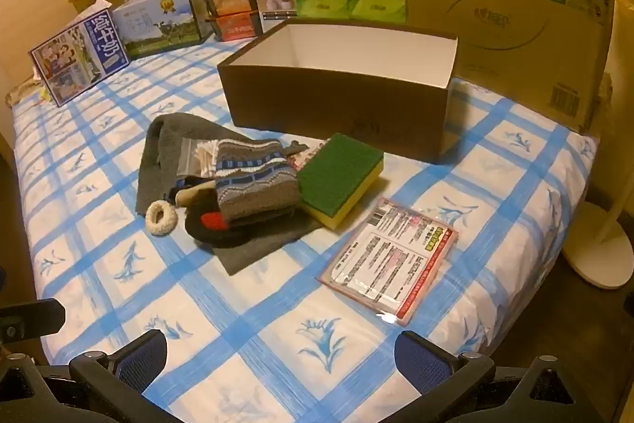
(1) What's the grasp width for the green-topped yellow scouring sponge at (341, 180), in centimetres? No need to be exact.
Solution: 8
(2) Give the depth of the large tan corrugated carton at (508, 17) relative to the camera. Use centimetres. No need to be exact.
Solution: 41
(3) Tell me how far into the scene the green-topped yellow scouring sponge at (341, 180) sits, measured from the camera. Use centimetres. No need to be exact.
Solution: 39
